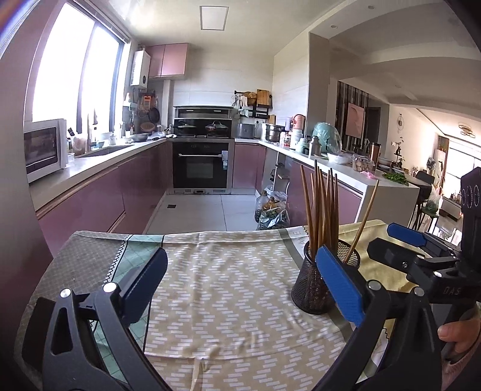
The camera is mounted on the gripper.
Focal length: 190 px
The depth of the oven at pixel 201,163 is 2.43 m.
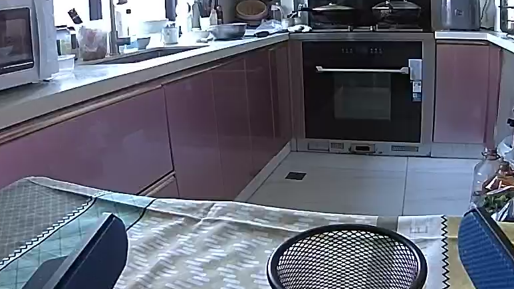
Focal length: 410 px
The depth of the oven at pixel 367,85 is 2.51 m.
